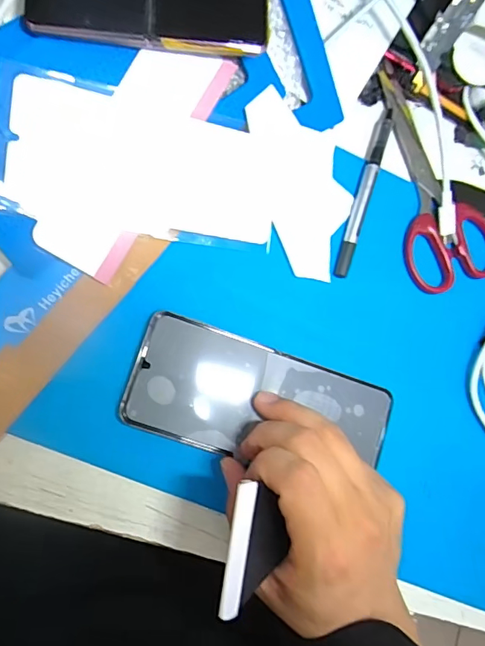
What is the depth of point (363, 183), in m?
0.310
